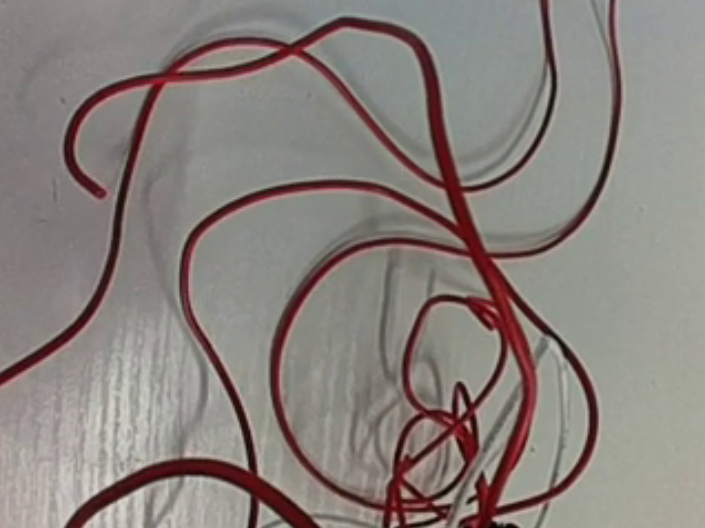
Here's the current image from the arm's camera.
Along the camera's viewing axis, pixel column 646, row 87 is 24.4 cm out.
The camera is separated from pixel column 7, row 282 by 15.8 cm.
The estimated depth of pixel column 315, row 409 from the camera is 19.9 cm.
